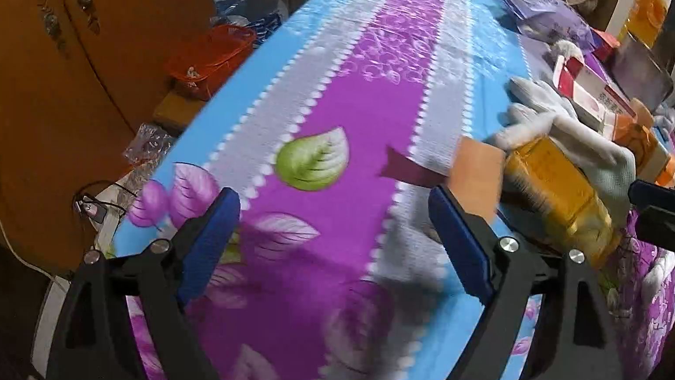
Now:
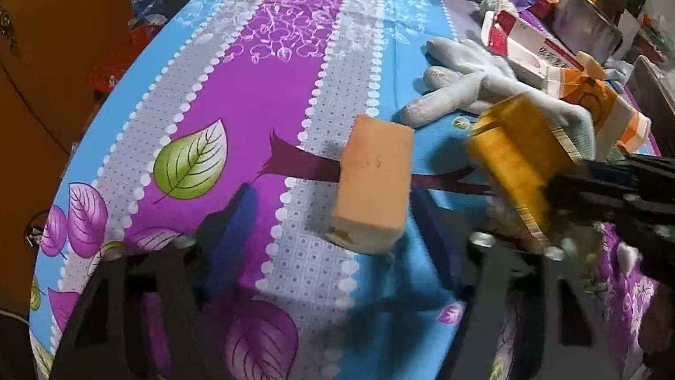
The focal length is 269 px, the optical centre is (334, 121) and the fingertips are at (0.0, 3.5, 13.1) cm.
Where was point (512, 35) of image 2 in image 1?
[578, 80]
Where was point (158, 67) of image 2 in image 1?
[274, 71]
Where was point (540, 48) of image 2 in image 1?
[600, 94]
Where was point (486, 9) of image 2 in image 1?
[557, 53]
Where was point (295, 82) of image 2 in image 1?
[403, 103]
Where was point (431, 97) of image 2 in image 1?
[515, 129]
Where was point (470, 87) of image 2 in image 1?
[544, 124]
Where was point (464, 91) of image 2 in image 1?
[539, 127]
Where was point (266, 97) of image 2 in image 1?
[381, 112]
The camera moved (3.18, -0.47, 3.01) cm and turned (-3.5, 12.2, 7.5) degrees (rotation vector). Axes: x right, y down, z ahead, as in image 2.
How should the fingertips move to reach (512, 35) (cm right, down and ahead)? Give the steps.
Same point in image 1: (578, 80)
Lens distortion: too large to triangulate
Depth ~ 20.7 cm
Right of the camera ~ 17.1 cm
Down from the camera ~ -8.3 cm
From the fingertips = (right, down, depth) - fingertips = (17.1, -8.3, 20.7) - (0.0, 3.5, 13.1) = (17.1, -11.8, 7.6) cm
Is that point where the fingertips would close? no
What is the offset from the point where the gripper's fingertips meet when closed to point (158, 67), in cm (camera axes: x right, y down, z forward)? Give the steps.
Same point in image 1: (274, 71)
Lens distortion: too large to triangulate
Depth ~ 16.6 cm
Right of the camera ~ -13.0 cm
Down from the camera ~ -4.0 cm
From the fingertips = (right, down, depth) - fingertips = (-13.0, -4.0, 16.6) - (0.0, 3.5, 13.1) = (-13.0, -7.5, 3.5) cm
Is that point where the fingertips would close? no
